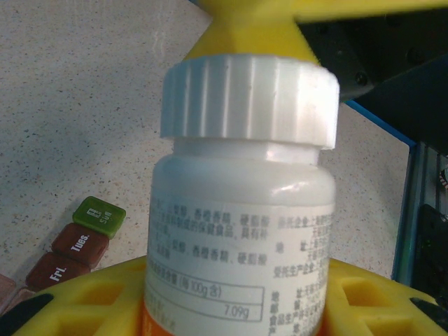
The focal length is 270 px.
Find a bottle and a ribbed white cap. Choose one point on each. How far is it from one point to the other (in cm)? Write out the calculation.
Bottle: at (241, 206), depth ~ 4.7 cm
Ribbed white cap: at (250, 97), depth ~ 4.7 cm
Offset across the image ~ 1.9 cm
Depth offset = 4.7 - 4.7 = 0.0 cm
Straight-line distance = sqrt(offset across the image**2 + depth offset**2) = sqrt(1.9**2 + 0.0**2) = 1.9 cm
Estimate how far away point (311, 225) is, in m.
0.05
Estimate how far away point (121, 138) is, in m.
0.34
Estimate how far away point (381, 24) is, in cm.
10.0
